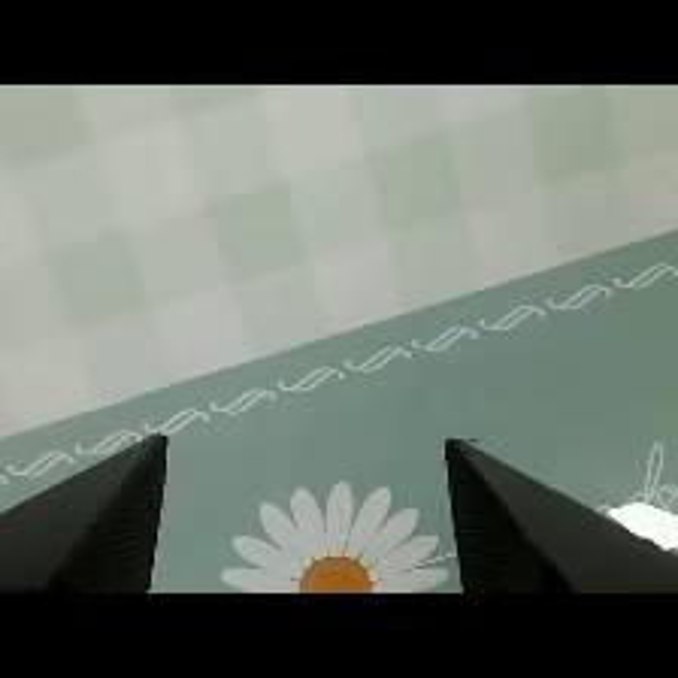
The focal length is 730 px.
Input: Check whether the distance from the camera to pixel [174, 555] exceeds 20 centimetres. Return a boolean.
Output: True
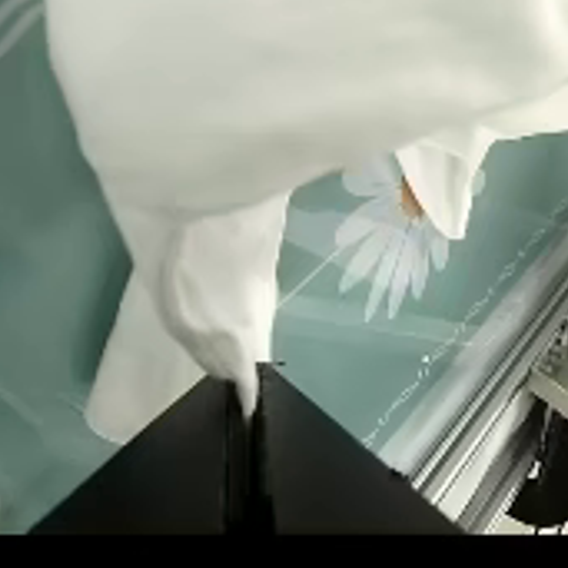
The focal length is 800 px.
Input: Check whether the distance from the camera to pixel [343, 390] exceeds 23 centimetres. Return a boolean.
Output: True
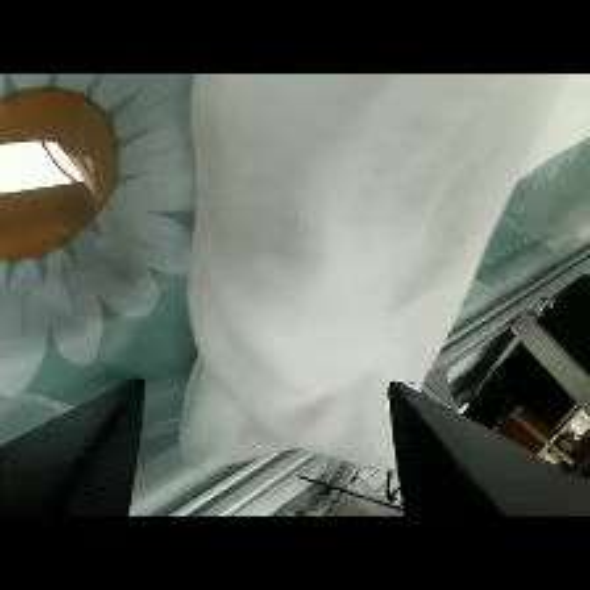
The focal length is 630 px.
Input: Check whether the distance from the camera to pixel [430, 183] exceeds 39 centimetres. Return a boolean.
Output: False
